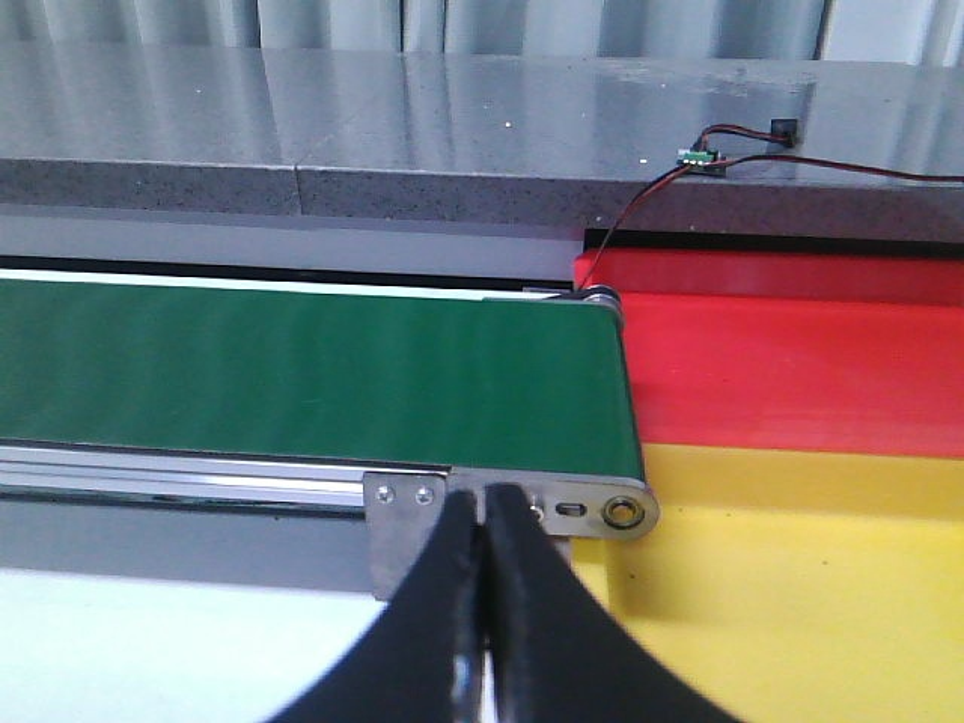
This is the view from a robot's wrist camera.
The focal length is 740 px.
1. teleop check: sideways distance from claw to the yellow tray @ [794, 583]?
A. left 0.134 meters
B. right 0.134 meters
B. right 0.134 meters
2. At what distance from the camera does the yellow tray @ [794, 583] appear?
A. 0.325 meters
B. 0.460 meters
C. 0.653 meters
A. 0.325 meters
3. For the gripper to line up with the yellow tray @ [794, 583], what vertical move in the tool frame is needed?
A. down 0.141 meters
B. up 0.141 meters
A. down 0.141 meters
